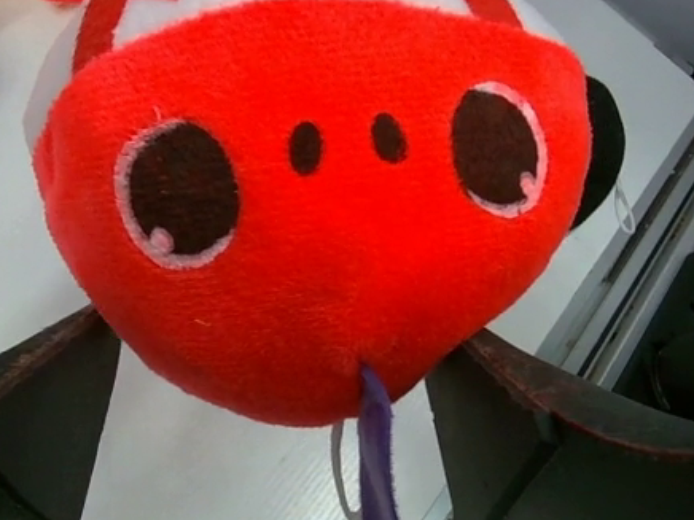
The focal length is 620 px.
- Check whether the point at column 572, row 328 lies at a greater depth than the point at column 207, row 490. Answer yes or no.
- Yes
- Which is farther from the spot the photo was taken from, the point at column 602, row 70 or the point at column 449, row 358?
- The point at column 602, row 70
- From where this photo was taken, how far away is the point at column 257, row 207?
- About 8.8 cm
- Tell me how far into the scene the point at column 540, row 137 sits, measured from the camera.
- About 9.6 cm
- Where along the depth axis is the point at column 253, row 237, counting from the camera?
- About 8.9 cm
